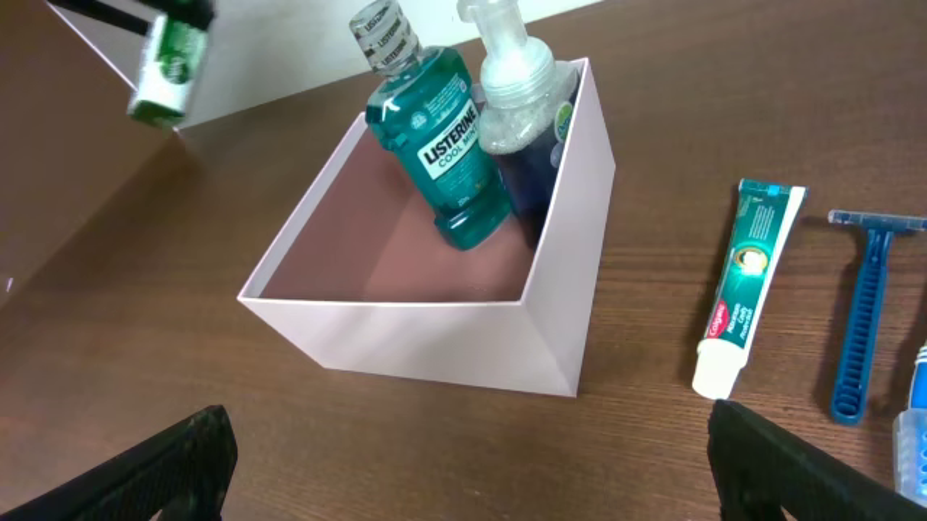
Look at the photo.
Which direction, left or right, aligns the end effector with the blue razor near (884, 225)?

right

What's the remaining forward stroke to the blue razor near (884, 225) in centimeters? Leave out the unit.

14.8

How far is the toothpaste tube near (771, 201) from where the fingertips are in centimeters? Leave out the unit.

26.3

